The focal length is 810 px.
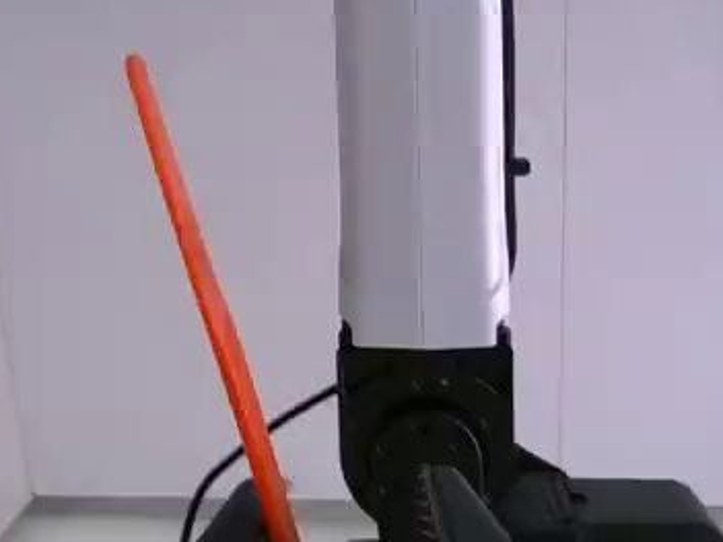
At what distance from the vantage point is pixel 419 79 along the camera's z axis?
0.813ft

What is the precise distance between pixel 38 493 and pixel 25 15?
1.800 ft

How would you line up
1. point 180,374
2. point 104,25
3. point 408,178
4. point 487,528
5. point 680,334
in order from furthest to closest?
point 180,374 → point 680,334 → point 104,25 → point 408,178 → point 487,528

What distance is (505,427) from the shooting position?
0.263 m

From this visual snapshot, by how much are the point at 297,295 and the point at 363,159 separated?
0.612 metres

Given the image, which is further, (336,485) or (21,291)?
(336,485)

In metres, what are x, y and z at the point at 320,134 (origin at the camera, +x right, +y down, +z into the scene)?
(-0.041, -0.136, 0.803)

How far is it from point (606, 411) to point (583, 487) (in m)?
0.604

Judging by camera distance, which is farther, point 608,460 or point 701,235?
point 608,460

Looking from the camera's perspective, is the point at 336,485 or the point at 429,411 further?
the point at 336,485

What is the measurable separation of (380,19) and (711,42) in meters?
0.615

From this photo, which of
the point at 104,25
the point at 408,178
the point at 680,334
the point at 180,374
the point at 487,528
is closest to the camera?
the point at 487,528

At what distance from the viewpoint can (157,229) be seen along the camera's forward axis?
33.28 inches

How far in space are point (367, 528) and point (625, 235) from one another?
1.393 ft

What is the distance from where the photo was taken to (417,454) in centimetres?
26.0

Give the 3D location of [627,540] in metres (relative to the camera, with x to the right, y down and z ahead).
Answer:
(0.089, 0.090, 0.276)

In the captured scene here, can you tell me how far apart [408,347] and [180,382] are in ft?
2.244

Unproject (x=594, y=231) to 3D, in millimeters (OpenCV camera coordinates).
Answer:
(233, -40, 815)

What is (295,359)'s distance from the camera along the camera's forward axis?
0.884 m

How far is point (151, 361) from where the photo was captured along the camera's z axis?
89.5 centimetres

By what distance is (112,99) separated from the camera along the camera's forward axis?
31.65 inches

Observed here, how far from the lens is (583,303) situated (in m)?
0.840

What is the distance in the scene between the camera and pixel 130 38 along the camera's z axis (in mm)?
784
